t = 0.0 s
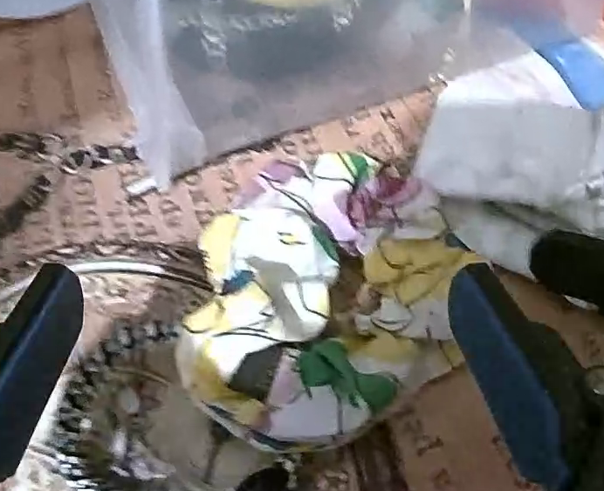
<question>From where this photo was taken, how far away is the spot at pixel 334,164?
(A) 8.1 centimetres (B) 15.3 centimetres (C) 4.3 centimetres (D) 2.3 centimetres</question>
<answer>(B)</answer>
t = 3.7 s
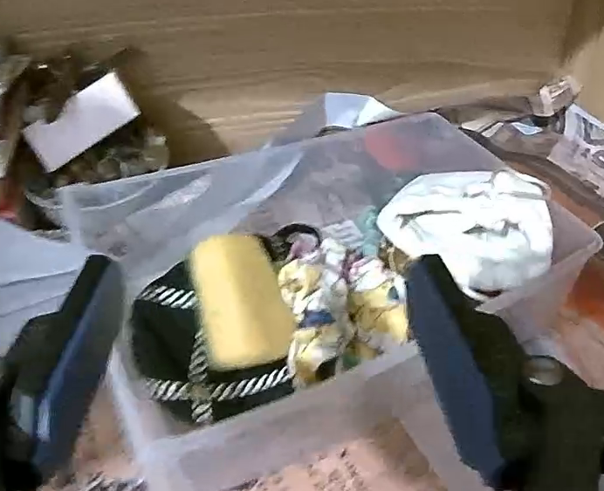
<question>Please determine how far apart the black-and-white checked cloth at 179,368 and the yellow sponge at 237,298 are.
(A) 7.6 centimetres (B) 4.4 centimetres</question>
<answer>(B)</answer>
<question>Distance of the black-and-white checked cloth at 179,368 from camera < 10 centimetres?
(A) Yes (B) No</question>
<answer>(B)</answer>
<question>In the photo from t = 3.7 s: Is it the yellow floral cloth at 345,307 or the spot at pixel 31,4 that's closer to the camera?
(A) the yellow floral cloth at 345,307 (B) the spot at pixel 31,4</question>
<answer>(A)</answer>
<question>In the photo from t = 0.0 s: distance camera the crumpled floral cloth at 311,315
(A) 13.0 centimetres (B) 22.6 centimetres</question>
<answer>(A)</answer>
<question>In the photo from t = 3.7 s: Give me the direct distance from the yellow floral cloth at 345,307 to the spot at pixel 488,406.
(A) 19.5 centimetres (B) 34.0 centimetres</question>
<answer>(A)</answer>
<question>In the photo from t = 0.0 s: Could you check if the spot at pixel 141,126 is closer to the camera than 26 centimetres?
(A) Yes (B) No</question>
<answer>(A)</answer>
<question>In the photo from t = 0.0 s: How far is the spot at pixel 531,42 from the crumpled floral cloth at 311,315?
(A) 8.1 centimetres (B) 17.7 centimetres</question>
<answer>(B)</answer>
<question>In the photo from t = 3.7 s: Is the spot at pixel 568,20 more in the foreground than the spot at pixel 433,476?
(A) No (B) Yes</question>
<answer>(A)</answer>
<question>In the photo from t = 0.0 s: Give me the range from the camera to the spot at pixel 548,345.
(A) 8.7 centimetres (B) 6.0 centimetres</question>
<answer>(A)</answer>
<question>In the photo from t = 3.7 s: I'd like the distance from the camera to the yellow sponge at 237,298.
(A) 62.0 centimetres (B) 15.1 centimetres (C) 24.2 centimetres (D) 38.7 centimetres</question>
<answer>(C)</answer>
